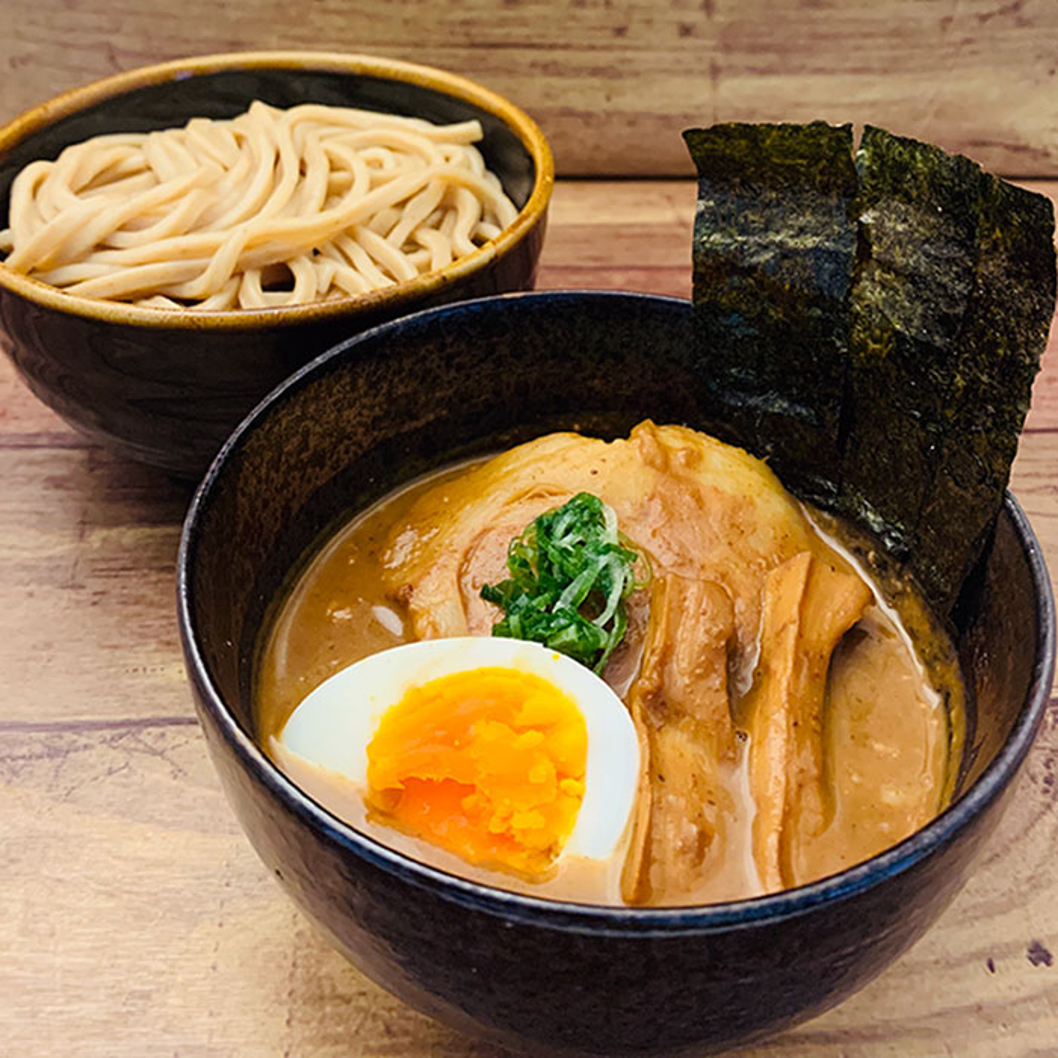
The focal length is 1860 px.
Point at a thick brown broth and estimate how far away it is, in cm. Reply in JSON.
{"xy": [854, 721], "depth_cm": 32.7}
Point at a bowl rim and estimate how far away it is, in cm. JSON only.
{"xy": [600, 913], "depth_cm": 25.1}
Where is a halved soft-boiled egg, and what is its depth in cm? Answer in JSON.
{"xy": [476, 762], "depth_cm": 30.0}
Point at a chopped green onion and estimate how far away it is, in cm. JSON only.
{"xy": [569, 582], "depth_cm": 32.7}
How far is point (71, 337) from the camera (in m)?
0.366
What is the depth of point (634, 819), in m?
0.299
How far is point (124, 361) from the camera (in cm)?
36.6
